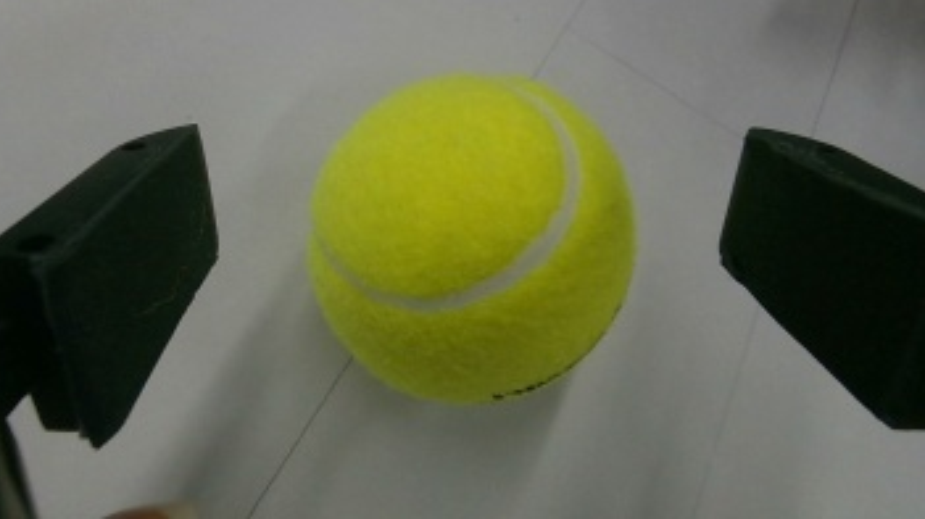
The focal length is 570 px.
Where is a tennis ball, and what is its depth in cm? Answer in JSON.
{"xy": [473, 238], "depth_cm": 8.9}
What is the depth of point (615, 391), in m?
0.148
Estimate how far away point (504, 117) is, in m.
0.097
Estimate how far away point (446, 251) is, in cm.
9.0
